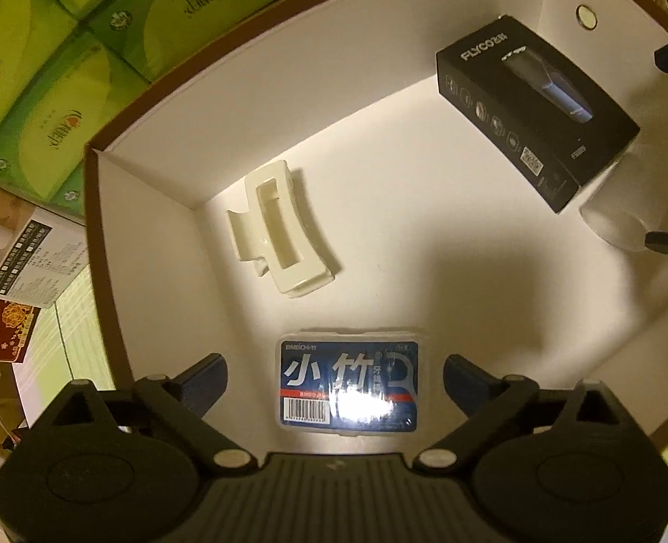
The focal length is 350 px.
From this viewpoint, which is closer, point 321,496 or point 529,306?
point 321,496

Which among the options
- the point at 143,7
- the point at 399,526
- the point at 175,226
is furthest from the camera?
the point at 175,226

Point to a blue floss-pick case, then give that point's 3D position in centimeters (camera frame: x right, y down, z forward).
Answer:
[348, 385], at (0.8, 6.1, 18.1)

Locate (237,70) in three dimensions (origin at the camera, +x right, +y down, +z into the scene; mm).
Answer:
(-55, -114, 171)

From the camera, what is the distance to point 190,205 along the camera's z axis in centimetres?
26.1

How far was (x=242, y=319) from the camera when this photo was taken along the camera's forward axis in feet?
0.773

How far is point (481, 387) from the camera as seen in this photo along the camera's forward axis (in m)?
0.097

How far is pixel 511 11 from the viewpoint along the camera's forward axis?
18.8cm

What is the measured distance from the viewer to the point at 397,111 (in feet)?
0.796

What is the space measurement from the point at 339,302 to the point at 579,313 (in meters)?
0.158

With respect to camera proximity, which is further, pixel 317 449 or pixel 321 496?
pixel 317 449

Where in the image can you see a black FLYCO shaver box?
(536, 110)

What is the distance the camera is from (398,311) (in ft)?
0.702

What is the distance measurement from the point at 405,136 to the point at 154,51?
0.189 meters

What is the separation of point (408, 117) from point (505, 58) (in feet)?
0.285

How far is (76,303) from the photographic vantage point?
11.61 inches

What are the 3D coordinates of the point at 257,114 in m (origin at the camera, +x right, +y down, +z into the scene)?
(-0.050, -0.103, 0.210)

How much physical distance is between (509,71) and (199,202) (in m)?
0.247

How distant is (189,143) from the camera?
206 mm
